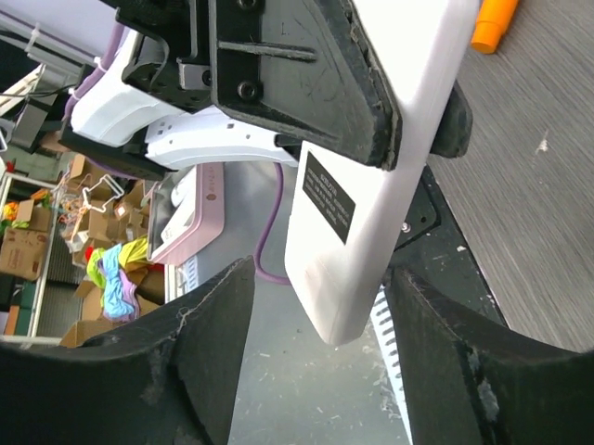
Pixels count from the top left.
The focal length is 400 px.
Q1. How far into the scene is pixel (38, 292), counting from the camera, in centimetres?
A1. 335.7 centimetres

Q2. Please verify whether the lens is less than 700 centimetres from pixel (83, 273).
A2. Yes

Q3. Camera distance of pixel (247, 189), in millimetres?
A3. 693 millimetres

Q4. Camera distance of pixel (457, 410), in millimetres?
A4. 67 millimetres

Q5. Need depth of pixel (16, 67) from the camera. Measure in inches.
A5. 23.1 inches

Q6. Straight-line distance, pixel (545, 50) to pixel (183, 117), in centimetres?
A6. 36.8 centimetres

